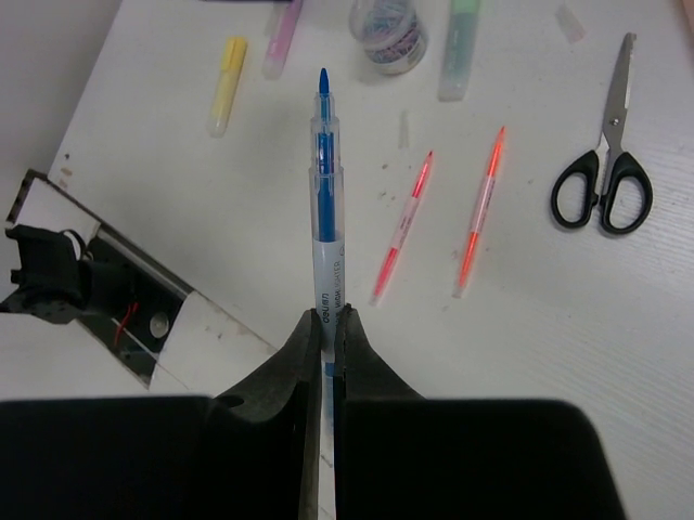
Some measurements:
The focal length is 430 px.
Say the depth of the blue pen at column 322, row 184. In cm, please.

~12 cm.

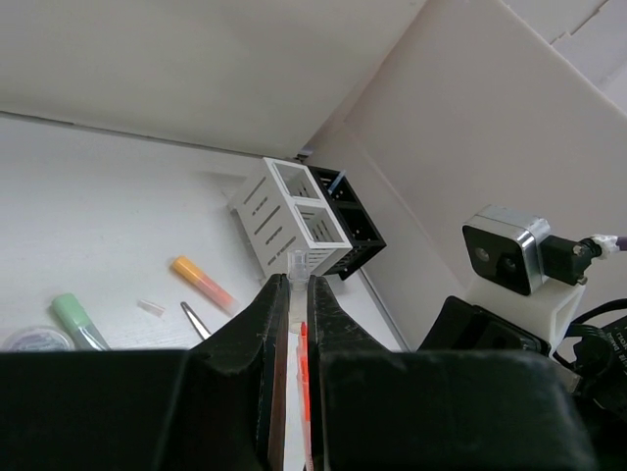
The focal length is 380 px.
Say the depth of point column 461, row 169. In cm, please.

~78 cm.

